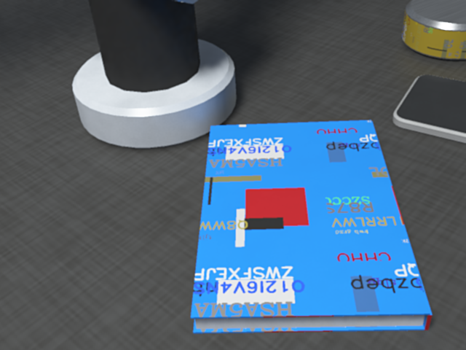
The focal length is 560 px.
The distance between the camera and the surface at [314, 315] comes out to 27.5 cm.
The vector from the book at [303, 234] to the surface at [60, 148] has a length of 20.9 cm.
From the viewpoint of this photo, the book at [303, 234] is 31.9 cm away.
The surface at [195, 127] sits 41.4 cm from the camera.
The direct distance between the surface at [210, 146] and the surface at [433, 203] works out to 15.3 cm.
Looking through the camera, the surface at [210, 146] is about 39.3 cm away.
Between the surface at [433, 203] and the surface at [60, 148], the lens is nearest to the surface at [433, 203].
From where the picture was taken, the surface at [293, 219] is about 32.9 cm away.
